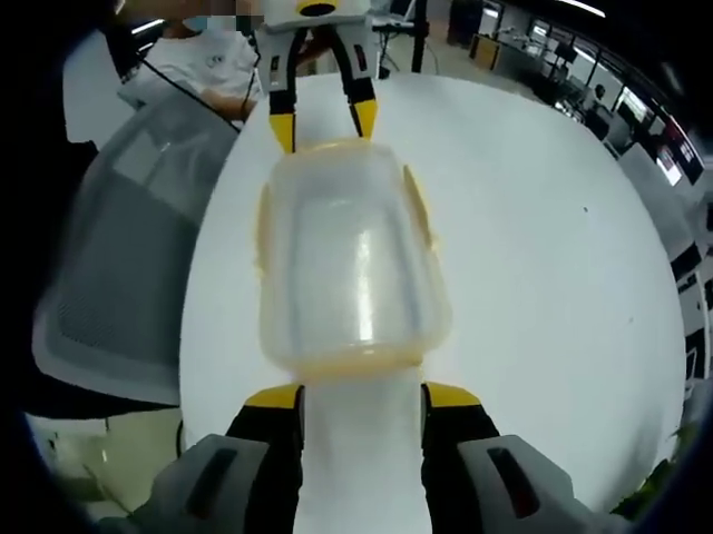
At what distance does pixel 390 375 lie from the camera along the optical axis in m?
0.179

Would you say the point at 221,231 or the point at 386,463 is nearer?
the point at 386,463

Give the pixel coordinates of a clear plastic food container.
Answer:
[352, 261]

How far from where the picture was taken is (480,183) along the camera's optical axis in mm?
266

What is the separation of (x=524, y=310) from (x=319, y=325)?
19.9 centimetres

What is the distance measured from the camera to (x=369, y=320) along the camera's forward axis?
18.2 cm

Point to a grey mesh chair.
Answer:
[123, 256]

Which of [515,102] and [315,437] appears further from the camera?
[515,102]

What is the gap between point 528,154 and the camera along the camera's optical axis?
1.009 ft

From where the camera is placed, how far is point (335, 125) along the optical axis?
1.052 feet

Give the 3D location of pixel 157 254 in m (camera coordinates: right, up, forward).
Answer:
(-0.247, 0.024, 0.209)

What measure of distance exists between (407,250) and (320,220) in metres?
0.092

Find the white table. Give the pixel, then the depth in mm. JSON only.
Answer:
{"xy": [557, 256], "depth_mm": 221}

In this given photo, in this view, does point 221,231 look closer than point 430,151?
Yes

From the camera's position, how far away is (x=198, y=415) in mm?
160

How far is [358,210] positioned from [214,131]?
317 millimetres

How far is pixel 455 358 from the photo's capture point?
0.182m

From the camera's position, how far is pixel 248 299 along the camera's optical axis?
209mm

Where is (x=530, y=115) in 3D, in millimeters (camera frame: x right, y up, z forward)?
(463, 432, 401)

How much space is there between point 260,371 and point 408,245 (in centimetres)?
17.9
